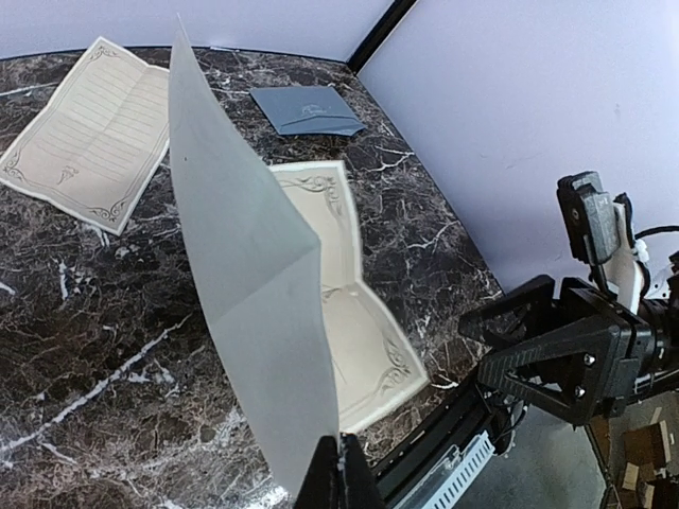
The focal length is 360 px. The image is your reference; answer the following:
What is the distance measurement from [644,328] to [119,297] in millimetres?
420

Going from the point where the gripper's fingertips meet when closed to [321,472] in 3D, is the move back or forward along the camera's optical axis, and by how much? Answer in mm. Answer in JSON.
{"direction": "back", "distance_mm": 21}

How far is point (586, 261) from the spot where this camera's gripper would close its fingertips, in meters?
0.194

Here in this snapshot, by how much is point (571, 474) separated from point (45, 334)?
34.98 inches

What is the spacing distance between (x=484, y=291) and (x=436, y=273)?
13.0 cm

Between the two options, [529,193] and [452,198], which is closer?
[529,193]

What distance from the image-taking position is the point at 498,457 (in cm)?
46.3

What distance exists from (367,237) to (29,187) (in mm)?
458

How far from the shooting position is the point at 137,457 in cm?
25.4

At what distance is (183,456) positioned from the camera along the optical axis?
0.276 metres

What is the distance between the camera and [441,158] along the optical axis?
2.584 ft

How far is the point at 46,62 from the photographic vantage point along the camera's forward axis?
37.2 cm

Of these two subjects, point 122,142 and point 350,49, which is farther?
point 350,49

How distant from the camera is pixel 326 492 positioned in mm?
64

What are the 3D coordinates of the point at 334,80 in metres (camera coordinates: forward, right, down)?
(0.734, 0.009, -0.384)

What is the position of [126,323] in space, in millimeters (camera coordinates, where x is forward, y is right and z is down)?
(307, -195, 65)

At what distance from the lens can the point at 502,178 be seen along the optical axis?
0.694 meters

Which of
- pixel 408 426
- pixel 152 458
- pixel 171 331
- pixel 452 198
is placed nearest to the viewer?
pixel 152 458

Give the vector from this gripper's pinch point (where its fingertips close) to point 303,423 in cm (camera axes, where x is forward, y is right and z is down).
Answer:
(1.6, -1.1, 0.0)

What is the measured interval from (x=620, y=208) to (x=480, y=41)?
647mm

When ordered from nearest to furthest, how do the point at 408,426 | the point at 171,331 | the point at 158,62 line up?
the point at 171,331
the point at 408,426
the point at 158,62

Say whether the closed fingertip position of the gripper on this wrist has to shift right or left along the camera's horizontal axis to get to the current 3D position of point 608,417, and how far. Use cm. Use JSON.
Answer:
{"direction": "right", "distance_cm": 16.6}

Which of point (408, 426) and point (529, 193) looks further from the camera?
point (529, 193)

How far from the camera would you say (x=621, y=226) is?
0.173 m

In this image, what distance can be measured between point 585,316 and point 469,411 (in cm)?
34.7

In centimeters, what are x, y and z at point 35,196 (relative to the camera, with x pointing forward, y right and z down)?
(29.9, -31.7, -6.4)

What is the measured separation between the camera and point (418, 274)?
56.3 cm
